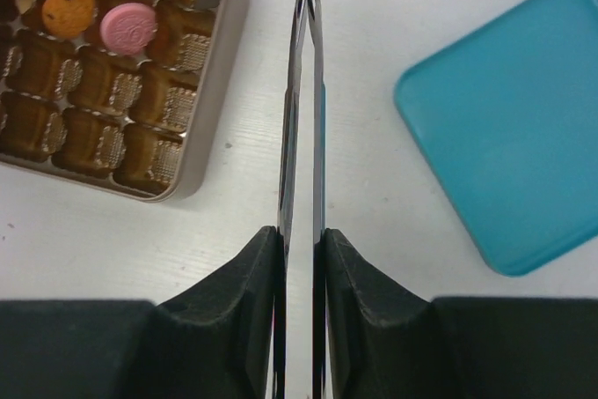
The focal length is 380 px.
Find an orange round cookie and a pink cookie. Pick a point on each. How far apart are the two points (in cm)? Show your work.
Orange round cookie: at (69, 3), depth ~ 26.6 cm
Pink cookie: at (129, 21), depth ~ 26.0 cm
Gap in the image plane ~ 4.8 cm
Depth gap = 26.6 - 26.0 = 0.6 cm
Total distance = sqrt(gap in the image plane**2 + depth gap**2) = sqrt(4.8**2 + 0.6**2) = 4.8 cm
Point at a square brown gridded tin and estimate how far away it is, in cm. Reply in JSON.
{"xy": [5, 106], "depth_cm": 27.9}
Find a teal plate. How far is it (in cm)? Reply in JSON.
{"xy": [538, 114], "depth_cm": 30.2}
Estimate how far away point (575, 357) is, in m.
0.030
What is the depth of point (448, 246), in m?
0.306
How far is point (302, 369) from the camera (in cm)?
30.6
